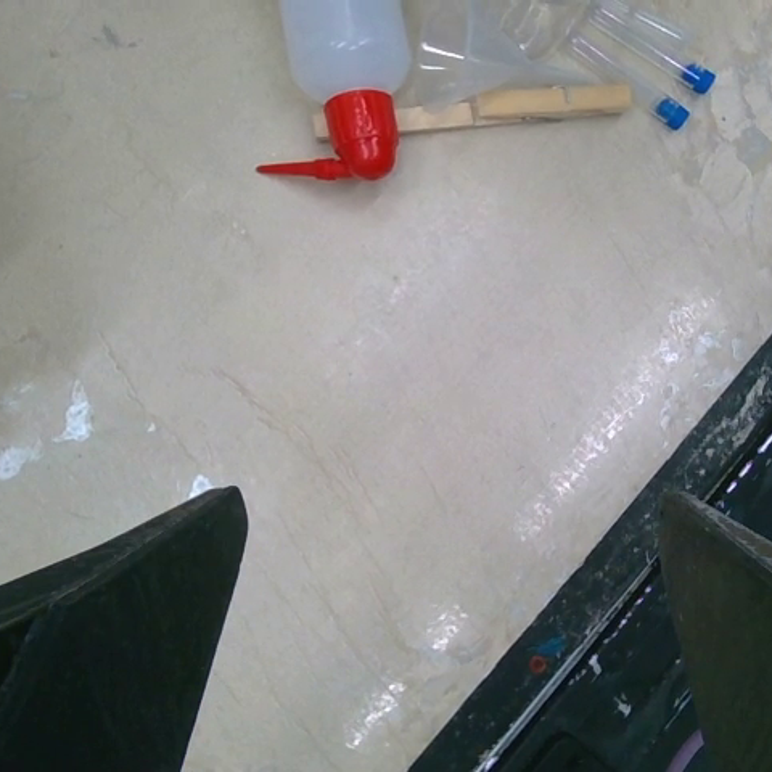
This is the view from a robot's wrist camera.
If the arm is centered on the bottle at (348, 49) and needs to be centered on the wooden stick at (557, 103), does it move left or right in the camera view?
Right.
If someone who confuses left with right were asked to point at the object on the left here, which would they point at, the wooden stick at (557, 103) or the bottle at (348, 49)?
The wooden stick.
